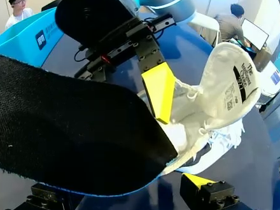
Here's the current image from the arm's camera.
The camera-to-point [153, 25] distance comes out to 124 millimeters.
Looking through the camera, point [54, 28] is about 375 millimeters away.
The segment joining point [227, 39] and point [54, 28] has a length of 2005 millimeters.
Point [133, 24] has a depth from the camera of 123 millimeters.
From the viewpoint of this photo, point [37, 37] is 268 millimeters away.
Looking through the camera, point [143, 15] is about 692 millimeters away.
